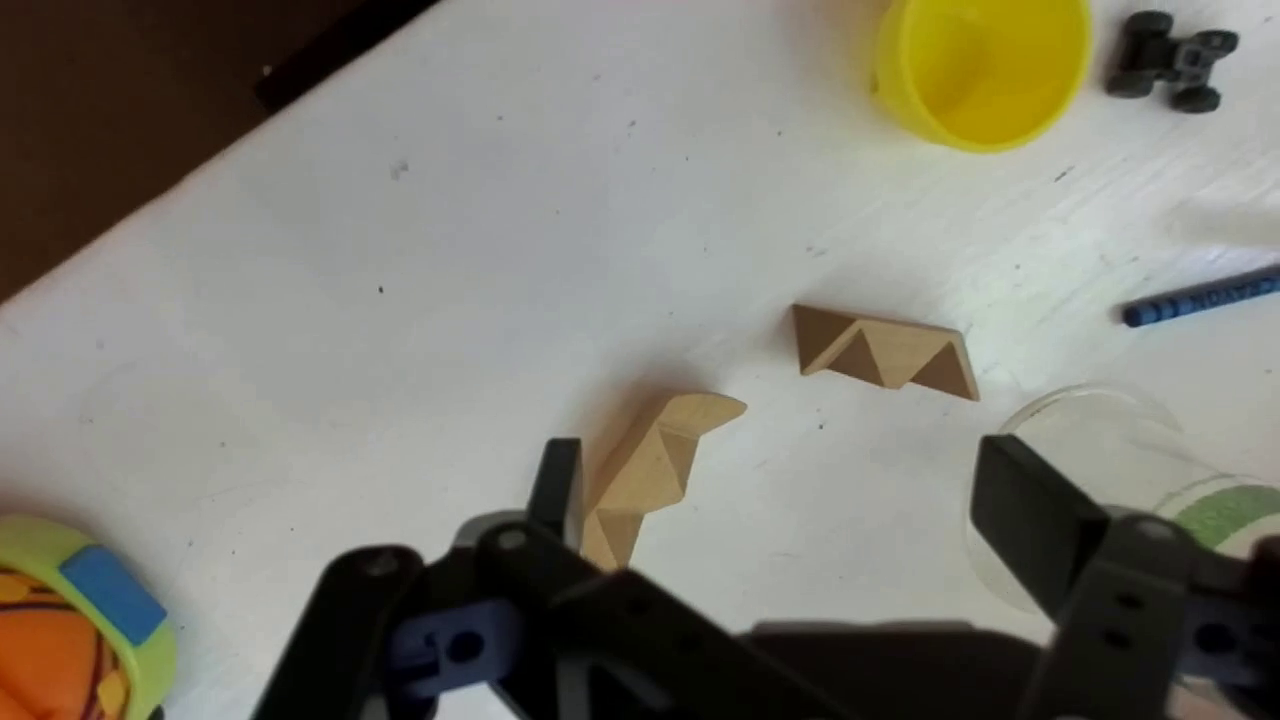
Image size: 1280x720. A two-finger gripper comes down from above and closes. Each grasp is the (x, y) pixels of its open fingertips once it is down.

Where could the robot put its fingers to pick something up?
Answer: [[865, 406], [896, 284]]

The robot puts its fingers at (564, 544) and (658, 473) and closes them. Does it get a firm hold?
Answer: No

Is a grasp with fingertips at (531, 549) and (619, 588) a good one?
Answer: No

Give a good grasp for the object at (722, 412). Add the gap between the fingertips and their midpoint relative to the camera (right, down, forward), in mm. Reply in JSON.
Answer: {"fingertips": [[598, 417], [707, 484]], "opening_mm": 45, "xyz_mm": [3, 29, 245]}

